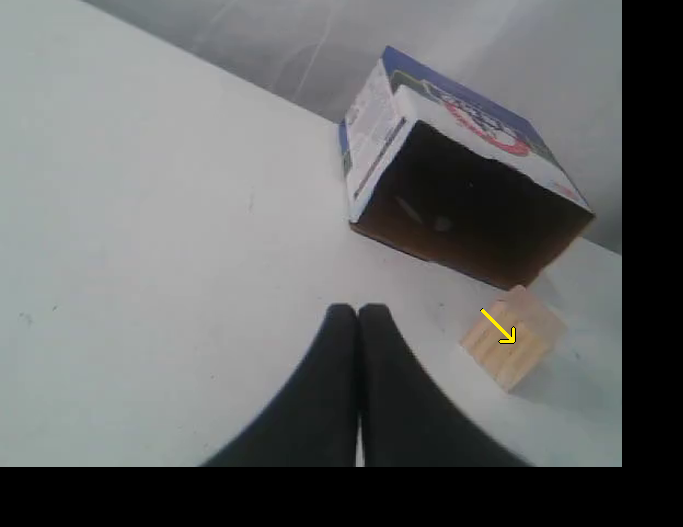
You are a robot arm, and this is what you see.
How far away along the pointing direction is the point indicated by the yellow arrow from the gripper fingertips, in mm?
297
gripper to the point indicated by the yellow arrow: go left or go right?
right
